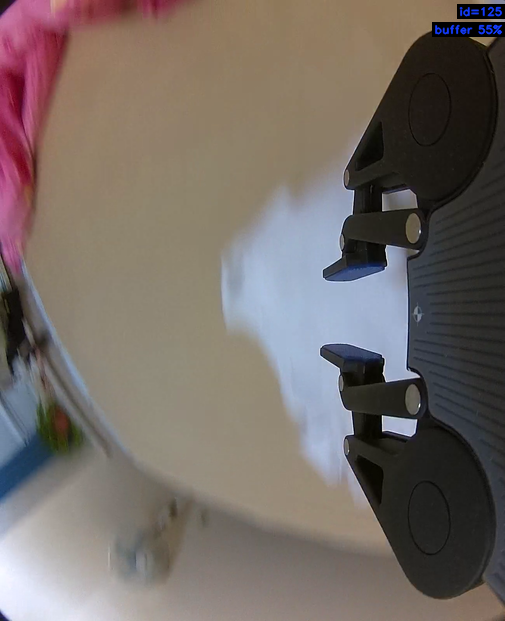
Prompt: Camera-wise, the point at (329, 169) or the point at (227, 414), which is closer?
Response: The point at (329, 169).

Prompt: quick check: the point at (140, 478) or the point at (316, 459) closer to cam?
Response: The point at (316, 459).

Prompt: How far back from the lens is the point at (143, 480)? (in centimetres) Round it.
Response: 168 cm.

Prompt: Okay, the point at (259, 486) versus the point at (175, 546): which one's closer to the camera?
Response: The point at (259, 486).

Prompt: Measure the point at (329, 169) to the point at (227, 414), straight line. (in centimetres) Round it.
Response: 40 cm.

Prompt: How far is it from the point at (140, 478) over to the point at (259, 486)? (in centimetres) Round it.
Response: 163 cm.

